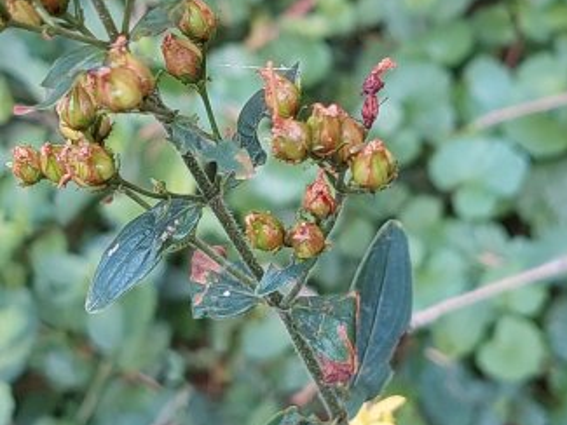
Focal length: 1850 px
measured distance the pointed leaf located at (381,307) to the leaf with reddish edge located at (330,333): 4 centimeters
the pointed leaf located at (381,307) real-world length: 3 centimeters
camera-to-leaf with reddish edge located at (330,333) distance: 25 centimeters
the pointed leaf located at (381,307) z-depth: 29 centimeters
